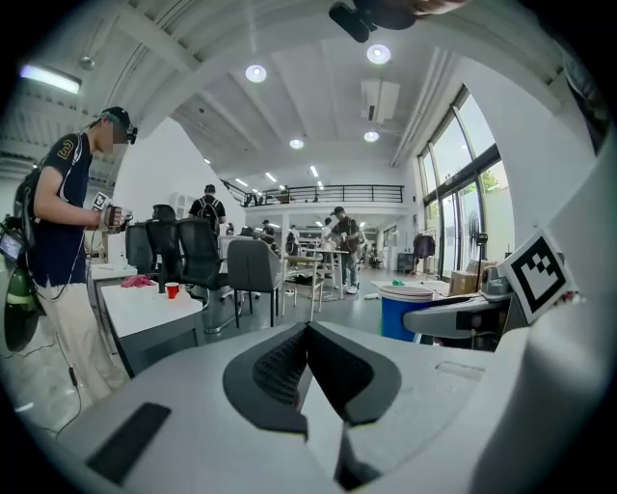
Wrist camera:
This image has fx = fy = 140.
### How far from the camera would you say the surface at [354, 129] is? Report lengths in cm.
about 470 centimetres

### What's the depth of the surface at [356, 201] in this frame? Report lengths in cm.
about 553 centimetres

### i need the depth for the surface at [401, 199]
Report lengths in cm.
about 518 centimetres

